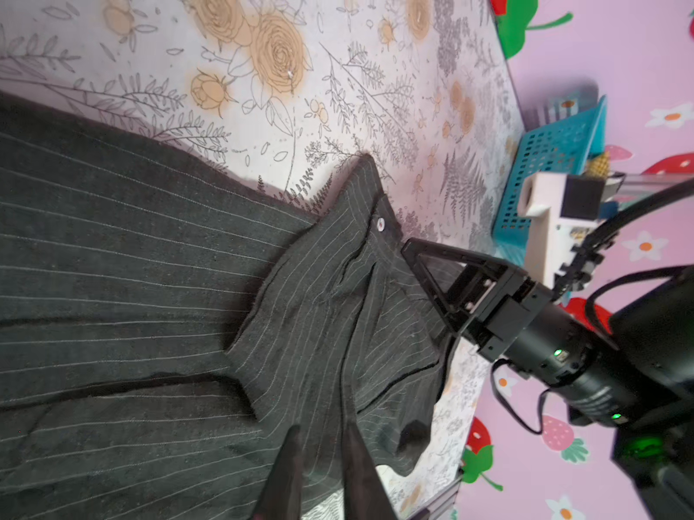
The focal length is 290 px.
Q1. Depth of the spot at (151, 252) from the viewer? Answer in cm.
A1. 15 centimetres

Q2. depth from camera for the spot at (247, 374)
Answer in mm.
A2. 188 millimetres

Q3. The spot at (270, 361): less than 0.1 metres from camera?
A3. no

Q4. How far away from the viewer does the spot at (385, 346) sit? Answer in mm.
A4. 286 millimetres

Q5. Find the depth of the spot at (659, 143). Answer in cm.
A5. 57 centimetres

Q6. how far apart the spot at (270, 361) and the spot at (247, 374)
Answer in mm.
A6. 17 millimetres

